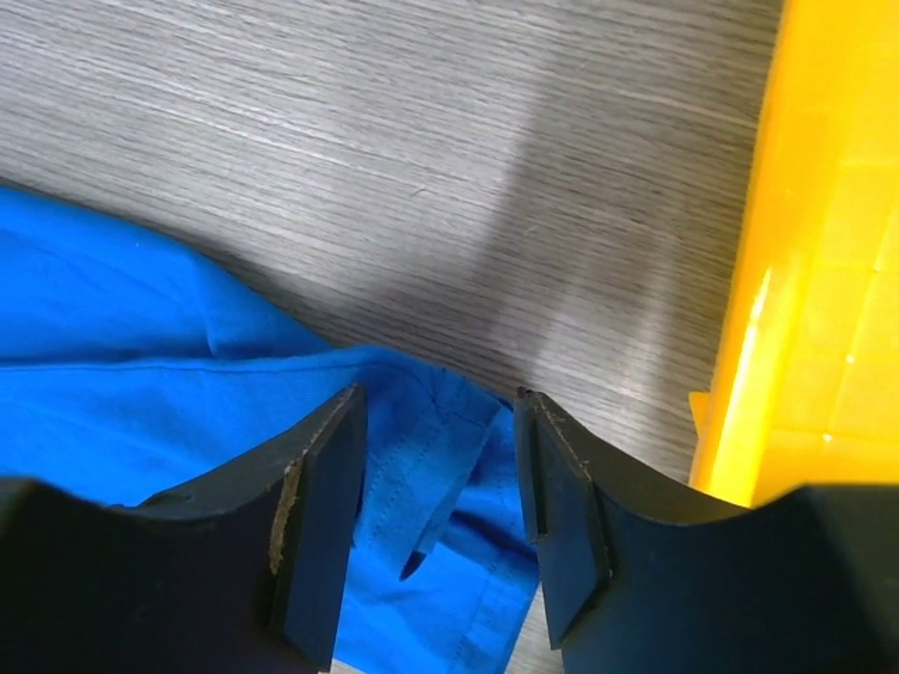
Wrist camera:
Does a leftward nudge carry the blue cloth located at <148, 368> toward the centre or away from the centre of the image?
Answer: away from the centre
Which half of the photo, left or right, would you crop off to keep the part of the yellow bin located at <801, 407>?
Answer: left
Should a planner that only sees the left half of the picture be able to grasp the yellow bin located at <801, 407>?
Answer: no
